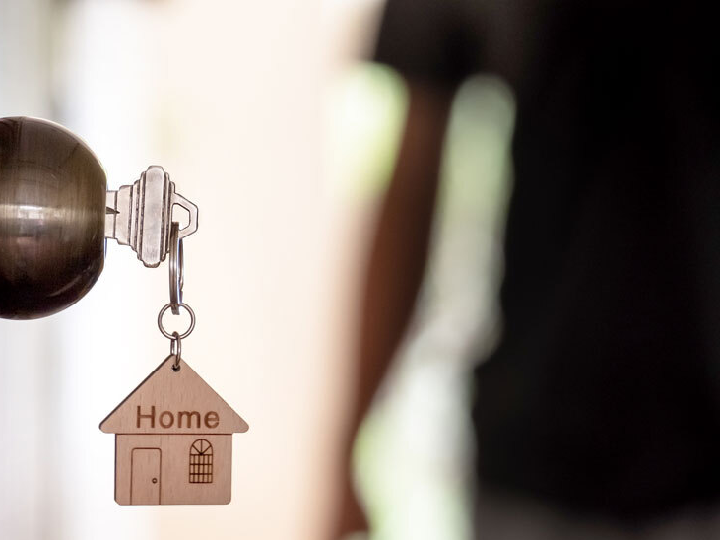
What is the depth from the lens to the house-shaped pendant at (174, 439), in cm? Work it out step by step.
Edge pixels: (172, 355), (172, 505)
Actual size across the view ≈ 4.3 cm
Apparent size = 505 - 355 = 150 px
Focal length ≈ 2390 px
Distance from the camera = focal length × actual size / apparent size = 2390 × 4.3 / 150 = 68.5 cm
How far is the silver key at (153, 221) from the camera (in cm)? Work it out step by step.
Edge pixels: (106, 192), (166, 256)
Actual size across the view ≈ 2.4 cm
Apparent size = √((166 - 106)² + (256 - 192)²) = 88 px
Distance from the camera = focal length × actual size / apparent size = 2390 × 2.4 / 88 = 65.2 cm
